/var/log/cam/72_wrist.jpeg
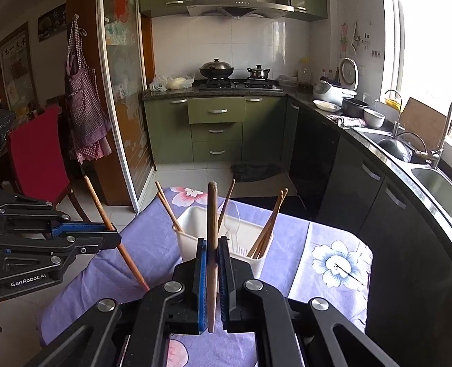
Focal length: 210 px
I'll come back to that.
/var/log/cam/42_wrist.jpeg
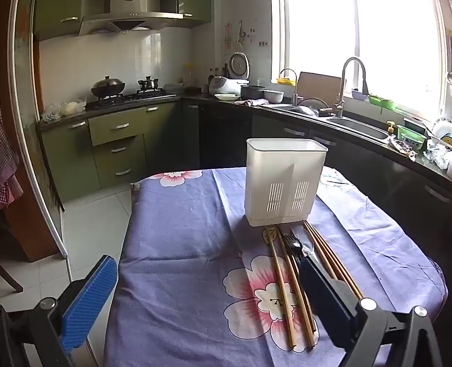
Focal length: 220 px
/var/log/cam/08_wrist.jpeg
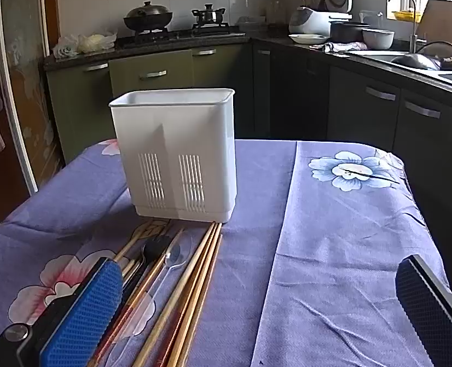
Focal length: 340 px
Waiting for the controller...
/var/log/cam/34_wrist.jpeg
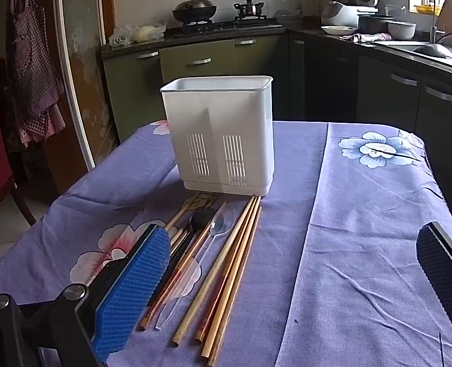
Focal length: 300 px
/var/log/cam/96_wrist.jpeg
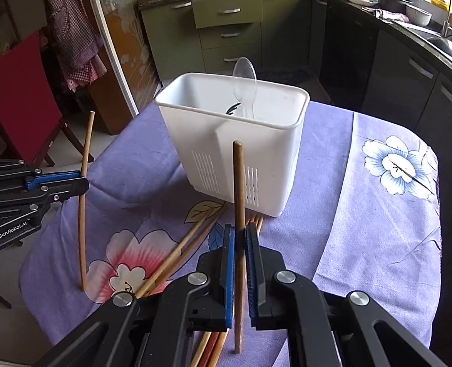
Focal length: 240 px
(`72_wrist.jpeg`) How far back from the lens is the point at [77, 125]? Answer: 1.09 m
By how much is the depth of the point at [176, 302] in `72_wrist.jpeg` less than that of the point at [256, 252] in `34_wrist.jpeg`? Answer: 0.27 m
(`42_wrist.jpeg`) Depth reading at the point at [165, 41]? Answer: 2.04 m
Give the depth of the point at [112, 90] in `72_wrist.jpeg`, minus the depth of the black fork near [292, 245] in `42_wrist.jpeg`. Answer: 0.79 m
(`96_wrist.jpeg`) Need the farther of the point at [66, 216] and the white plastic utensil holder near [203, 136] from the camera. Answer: The point at [66, 216]
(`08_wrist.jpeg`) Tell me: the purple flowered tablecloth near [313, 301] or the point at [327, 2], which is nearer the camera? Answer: The purple flowered tablecloth near [313, 301]
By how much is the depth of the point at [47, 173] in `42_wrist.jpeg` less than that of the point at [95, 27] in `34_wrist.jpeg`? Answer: 0.39 m
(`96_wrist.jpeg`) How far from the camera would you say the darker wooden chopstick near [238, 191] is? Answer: 0.13 m
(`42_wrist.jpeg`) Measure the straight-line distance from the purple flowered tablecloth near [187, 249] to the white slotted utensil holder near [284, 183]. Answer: 0.20 m
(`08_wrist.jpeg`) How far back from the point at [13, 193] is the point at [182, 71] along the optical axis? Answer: 0.41 m
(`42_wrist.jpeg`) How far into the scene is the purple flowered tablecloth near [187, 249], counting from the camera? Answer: 0.36 m
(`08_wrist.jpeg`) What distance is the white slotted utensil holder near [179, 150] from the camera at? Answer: 0.38 m
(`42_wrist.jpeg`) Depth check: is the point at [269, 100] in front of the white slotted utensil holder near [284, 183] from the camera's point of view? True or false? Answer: False
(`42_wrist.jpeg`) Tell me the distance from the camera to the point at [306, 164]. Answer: 0.37 m
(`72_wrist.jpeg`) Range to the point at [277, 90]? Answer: 1.77 m
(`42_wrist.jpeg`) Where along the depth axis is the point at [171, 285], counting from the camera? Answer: 0.29 m
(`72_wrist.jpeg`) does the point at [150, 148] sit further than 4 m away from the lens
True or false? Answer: False
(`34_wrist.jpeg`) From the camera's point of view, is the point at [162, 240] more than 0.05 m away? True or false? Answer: True
